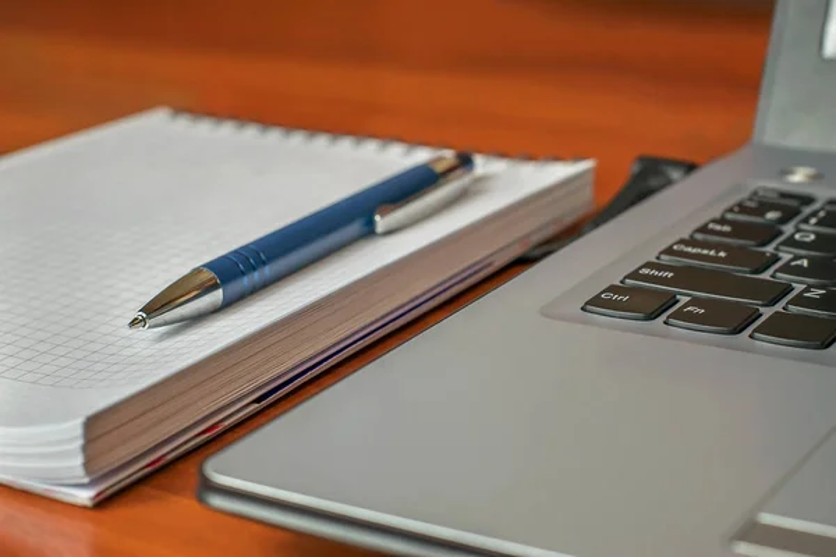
distance camera to the blue pen = 19.2in
extra depth of the metal spiral binding at pixel column 346, row 138 over the pen clip at pixel column 422, row 202 = 3.4in
direct distance the black keyboard key at pixel column 708, row 283–the pen barrel at pixel column 311, row 236 = 4.1in
lens-to-black keyboard key at pixel column 708, row 283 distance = 17.7in
camera-to-pen barrel distance = 19.2in
closer to camera (the spot at pixel column 365, row 149 vs the spot at pixel column 588, row 400) = the spot at pixel column 588, row 400
depth difference (the spot at pixel column 254, row 138 farther than the spot at pixel column 360, row 236) = 4.6in
